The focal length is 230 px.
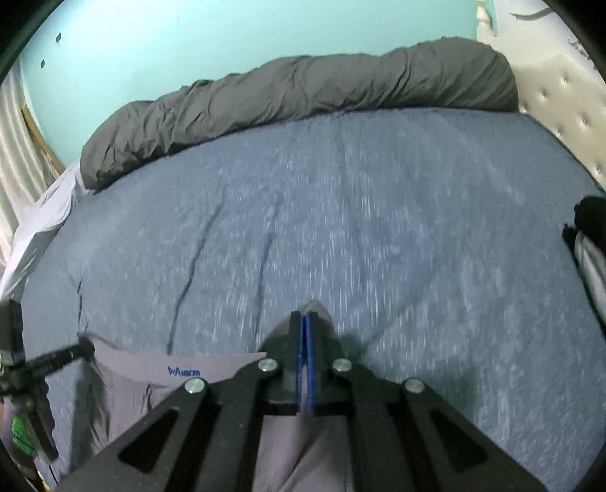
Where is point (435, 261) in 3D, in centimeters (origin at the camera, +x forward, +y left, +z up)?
(23.4, -15.0, -0.4)

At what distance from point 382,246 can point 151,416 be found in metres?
0.264

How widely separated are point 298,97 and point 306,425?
2.444 ft

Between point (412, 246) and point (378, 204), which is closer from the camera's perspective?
point (412, 246)

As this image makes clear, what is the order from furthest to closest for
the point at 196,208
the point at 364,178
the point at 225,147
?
the point at 225,147 → the point at 196,208 → the point at 364,178

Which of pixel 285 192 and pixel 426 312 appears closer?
pixel 426 312

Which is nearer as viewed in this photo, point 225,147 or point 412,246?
point 412,246

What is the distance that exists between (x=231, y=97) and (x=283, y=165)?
43.0 centimetres

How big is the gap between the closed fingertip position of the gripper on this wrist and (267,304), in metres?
0.123

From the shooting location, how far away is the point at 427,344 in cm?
18.3

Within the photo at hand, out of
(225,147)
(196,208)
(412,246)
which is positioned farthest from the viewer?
(225,147)

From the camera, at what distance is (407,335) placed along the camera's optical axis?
0.632ft

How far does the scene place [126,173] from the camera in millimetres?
703

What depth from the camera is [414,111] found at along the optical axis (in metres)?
0.528

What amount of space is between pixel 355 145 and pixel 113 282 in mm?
552

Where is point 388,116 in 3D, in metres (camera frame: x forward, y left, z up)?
(0.532, -0.238, 0.396)

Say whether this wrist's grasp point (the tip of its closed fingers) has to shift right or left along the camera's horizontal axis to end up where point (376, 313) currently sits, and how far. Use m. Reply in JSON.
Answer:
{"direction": "right", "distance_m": 0.070}

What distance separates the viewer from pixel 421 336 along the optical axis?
189 millimetres

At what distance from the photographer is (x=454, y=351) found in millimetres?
170

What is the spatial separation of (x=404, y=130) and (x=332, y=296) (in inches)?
18.24

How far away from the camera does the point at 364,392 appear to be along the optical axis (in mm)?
66

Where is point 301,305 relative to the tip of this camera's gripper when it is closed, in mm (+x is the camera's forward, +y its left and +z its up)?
(106, 2, -13)

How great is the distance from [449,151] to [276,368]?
508 mm

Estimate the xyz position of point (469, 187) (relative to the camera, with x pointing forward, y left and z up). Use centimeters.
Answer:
(30.0, -27.6, 11.7)

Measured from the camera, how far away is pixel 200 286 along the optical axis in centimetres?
27.9

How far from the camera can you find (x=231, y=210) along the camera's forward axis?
0.373m

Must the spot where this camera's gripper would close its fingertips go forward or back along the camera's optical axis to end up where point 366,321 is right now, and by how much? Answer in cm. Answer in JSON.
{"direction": "forward", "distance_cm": 8.2}
